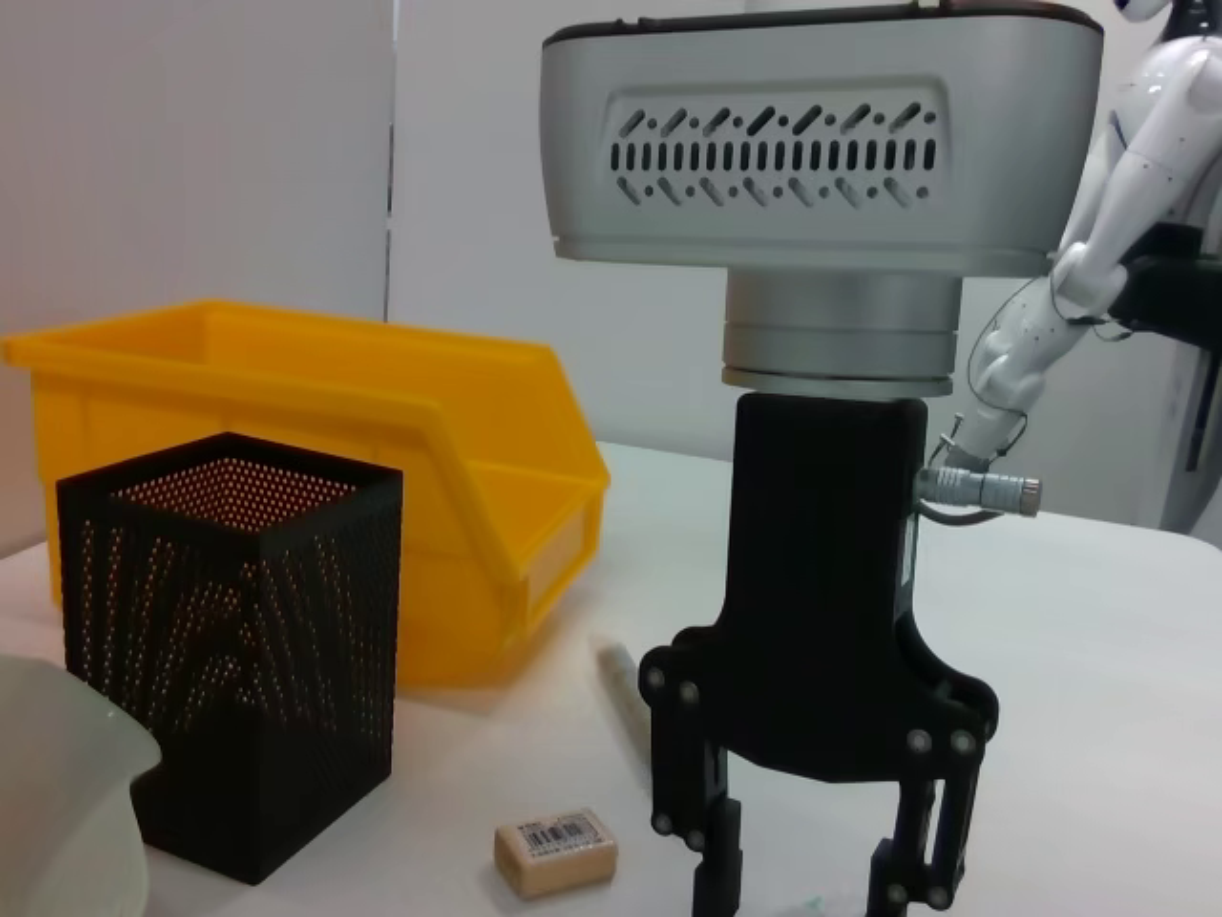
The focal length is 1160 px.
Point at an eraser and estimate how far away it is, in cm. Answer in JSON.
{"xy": [556, 853], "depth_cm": 34.4}
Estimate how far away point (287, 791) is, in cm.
34.2
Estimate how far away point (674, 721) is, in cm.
25.8
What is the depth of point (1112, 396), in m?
2.313
